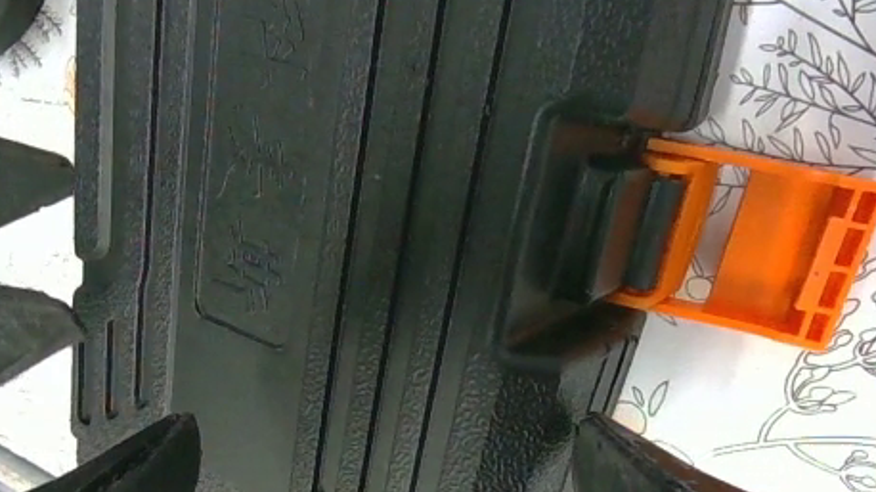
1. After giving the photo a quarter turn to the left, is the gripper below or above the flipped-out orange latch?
below
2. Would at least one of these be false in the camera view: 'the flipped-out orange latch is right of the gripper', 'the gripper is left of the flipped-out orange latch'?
no
